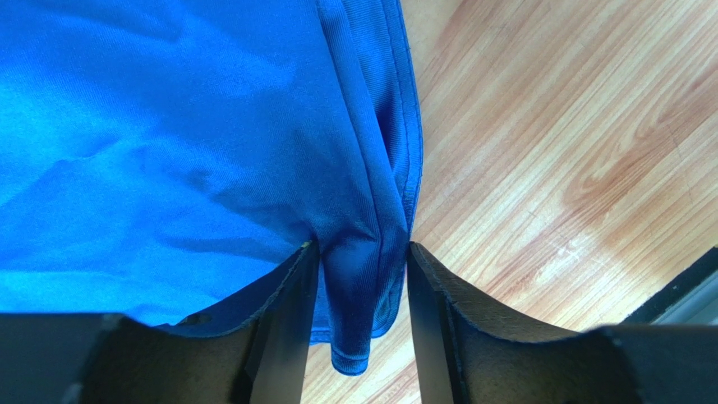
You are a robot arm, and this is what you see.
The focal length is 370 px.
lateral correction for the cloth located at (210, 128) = Left 0.055 meters.
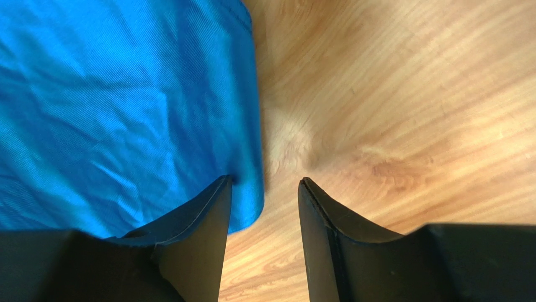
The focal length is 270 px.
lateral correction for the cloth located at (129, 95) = Left 0.076 meters.
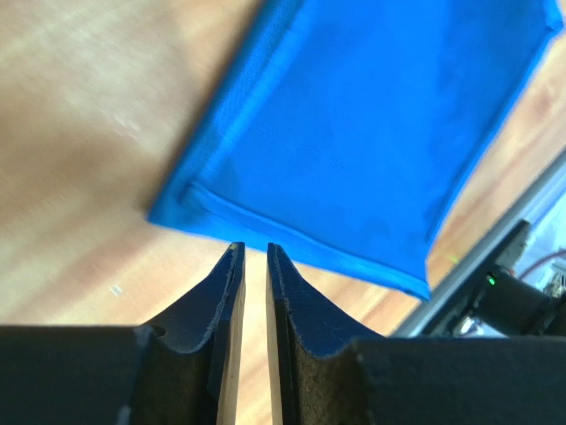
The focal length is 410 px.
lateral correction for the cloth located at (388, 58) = Right 0.066 meters.
